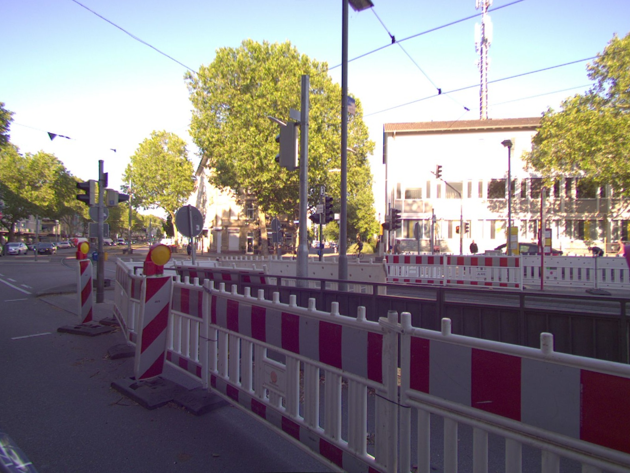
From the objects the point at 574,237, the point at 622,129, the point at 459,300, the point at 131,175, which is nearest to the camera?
the point at 459,300

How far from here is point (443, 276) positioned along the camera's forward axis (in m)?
14.0

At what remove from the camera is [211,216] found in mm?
57972

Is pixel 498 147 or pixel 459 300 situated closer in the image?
pixel 459 300

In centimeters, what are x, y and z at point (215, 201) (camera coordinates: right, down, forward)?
(-1384, -474, 5437)

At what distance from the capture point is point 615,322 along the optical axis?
307 inches

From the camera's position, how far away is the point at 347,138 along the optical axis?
4.83m

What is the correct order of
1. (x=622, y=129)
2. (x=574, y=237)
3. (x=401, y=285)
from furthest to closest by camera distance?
(x=574, y=237) > (x=622, y=129) > (x=401, y=285)

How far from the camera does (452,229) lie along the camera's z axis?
38.2m

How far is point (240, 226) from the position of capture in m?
53.4

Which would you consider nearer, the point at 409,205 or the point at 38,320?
the point at 38,320

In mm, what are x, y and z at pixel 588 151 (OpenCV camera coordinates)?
(17512, -5318, 25728)

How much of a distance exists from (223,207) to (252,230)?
505 centimetres

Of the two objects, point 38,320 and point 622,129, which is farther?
point 622,129

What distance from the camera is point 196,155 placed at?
123ft

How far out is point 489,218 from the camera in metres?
37.2

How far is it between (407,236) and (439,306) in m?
29.9

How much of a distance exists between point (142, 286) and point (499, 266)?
9.87 m

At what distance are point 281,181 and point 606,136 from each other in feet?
77.1

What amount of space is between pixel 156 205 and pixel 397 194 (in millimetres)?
39087

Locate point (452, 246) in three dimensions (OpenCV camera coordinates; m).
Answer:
(13.04, 0.96, 37.76)

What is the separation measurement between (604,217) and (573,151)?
515 inches

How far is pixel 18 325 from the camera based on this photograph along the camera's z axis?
6866 millimetres
